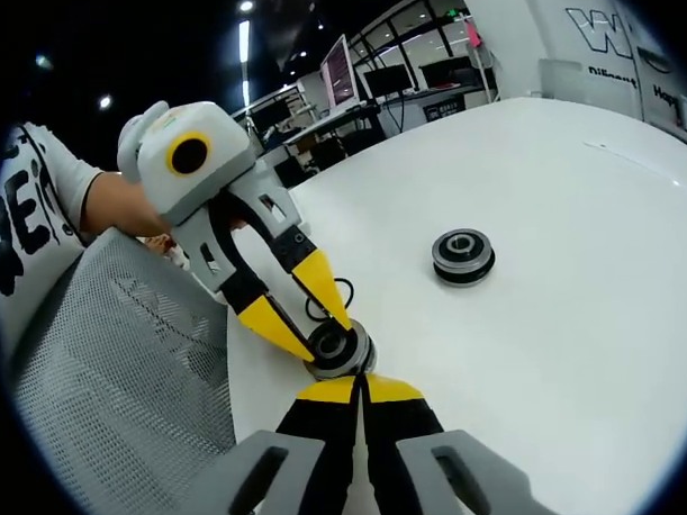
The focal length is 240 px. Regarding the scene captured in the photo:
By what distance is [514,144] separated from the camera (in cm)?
27.5

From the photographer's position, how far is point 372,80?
2.057 metres

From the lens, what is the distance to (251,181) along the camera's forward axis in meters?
0.149

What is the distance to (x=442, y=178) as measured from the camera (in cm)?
27.2

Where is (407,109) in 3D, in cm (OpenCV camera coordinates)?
(53.7, -127.9, 171.7)

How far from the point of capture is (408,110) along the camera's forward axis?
1725 mm

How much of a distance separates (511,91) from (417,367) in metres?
2.739

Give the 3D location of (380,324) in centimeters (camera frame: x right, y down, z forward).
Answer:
(2.4, 4.3, 14.9)

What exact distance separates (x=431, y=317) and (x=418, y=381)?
42 mm

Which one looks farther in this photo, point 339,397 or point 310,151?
point 310,151

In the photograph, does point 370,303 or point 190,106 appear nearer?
point 190,106

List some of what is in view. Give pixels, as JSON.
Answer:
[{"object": "mesh chair", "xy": [118, 371]}, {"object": "thin black ring", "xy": [351, 287]}]

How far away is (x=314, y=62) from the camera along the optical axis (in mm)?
3728

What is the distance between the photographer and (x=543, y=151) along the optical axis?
22.7 centimetres

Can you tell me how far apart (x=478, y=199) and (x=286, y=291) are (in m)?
0.211

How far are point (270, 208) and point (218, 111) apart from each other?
0.235ft

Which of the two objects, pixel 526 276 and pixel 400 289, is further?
pixel 400 289

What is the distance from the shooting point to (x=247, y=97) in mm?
3769
